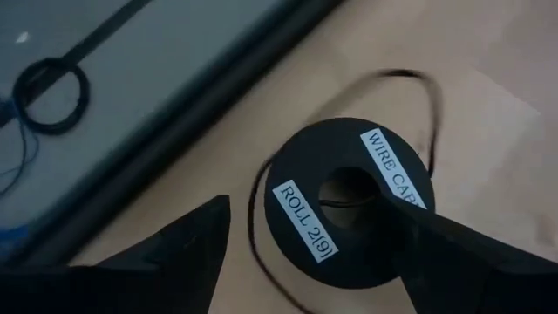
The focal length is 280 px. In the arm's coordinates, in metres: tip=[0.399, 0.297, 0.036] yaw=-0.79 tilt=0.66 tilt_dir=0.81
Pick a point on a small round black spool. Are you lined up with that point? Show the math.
Small round black spool: pixel (324, 149)
Going straight down, the gripper lands at: (306, 208)
Error right in the picture ≈ 0.007 m
Error up in the picture ≈ 0.021 m
Picture right, in the arm's axes = (cos(yaw), sin(yaw)) = (cos(-0.79), sin(-0.79)) = (0.704, -0.710)
Picture up, in the arm's axes = (-sin(yaw), cos(yaw)) = (0.710, 0.704)
Move = error right × picture right + error up × picture up = 0.007 × (0.704, -0.710) + 0.021 × (0.710, 0.704) = (0.020, 0.010) m
New position = tip + move = (0.399, 0.297) + (0.020, 0.010) = (0.419, 0.307) m
Distance to move = √(0.020² + 0.010²) = 0.022 m
Lined up (within 0.02 m)? 0.022 ≥ 0.02, so no
